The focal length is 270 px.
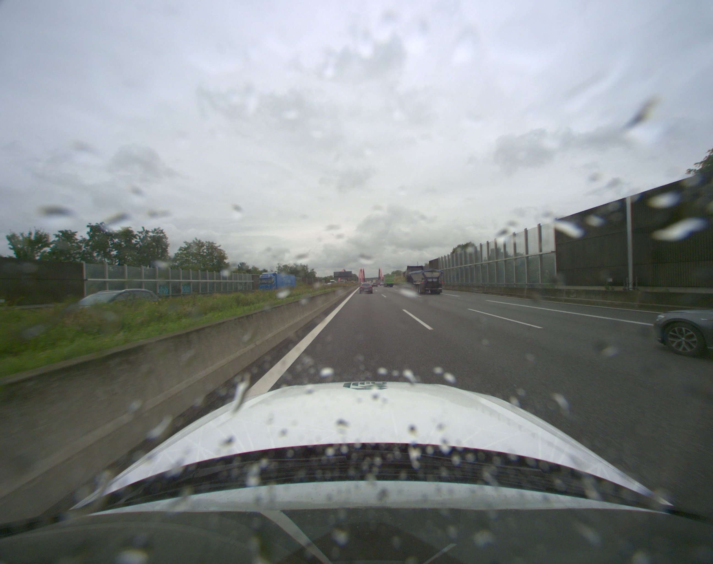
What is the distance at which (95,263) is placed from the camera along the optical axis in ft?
145

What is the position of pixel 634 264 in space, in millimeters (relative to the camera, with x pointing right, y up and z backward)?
(15174, 886, -14818)

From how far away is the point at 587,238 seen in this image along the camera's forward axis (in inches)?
736

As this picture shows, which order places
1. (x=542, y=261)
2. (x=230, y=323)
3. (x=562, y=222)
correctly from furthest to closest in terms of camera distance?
(x=542, y=261) → (x=562, y=222) → (x=230, y=323)

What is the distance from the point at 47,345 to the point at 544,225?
95.4 feet

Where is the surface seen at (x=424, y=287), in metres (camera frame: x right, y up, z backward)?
(7.05, -0.75, -29.86)

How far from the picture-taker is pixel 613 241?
55.1 feet

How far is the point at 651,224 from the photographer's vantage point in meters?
14.5

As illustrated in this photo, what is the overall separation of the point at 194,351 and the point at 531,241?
28781 mm

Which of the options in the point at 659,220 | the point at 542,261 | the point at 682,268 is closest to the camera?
the point at 682,268

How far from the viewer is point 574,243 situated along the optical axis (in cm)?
1980

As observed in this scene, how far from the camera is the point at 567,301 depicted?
18.2 m

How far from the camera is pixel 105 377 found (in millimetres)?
2417

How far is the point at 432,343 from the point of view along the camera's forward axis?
21.2ft

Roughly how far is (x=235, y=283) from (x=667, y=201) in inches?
2088

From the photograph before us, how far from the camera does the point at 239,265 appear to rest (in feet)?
256

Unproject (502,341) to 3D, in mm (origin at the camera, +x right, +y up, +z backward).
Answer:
(3511, -1495, -6655)

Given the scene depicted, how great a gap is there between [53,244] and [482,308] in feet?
128

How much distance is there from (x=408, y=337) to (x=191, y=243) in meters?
61.2

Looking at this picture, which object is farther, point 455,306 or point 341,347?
point 455,306

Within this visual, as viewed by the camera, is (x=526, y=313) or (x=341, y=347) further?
(x=526, y=313)

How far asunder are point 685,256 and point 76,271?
40.4m

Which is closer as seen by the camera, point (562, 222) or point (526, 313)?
point (526, 313)
